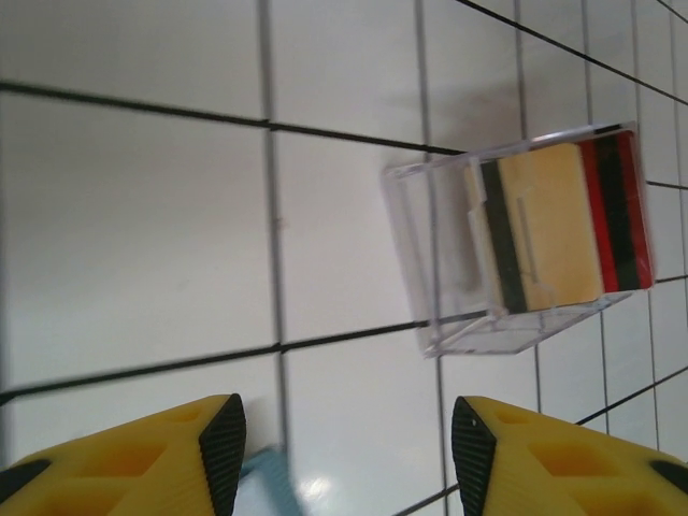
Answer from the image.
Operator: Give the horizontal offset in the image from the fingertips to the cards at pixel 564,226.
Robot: 116 mm to the right.
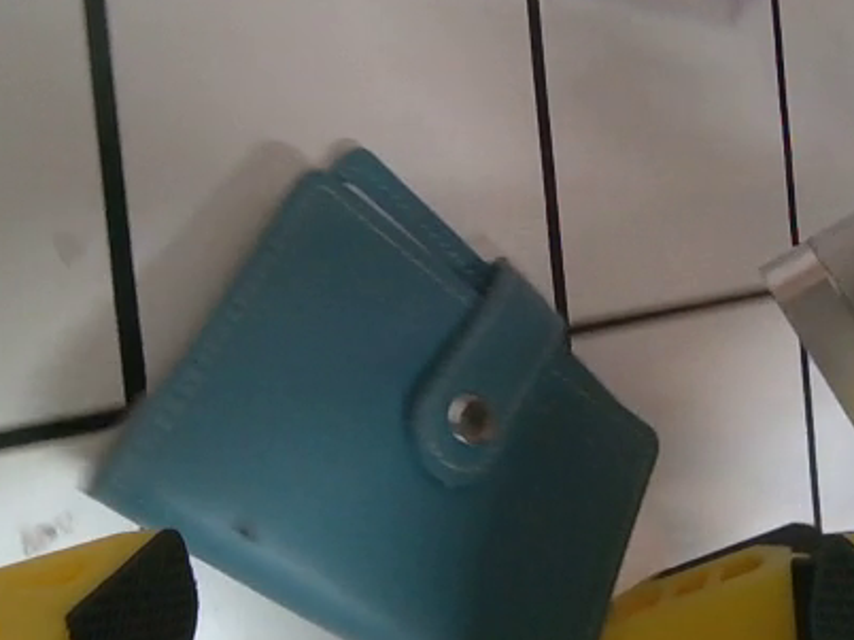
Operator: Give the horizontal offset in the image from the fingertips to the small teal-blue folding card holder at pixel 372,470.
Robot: 23 mm to the left.
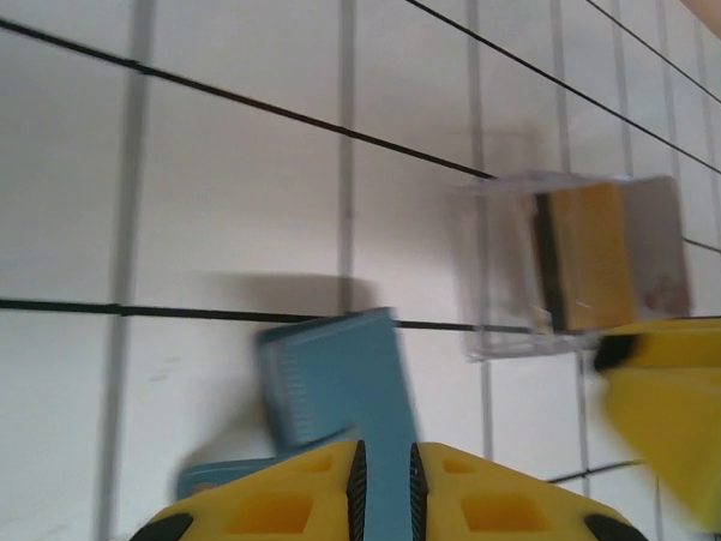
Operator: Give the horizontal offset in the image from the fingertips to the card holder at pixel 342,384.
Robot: 18 mm to the left.
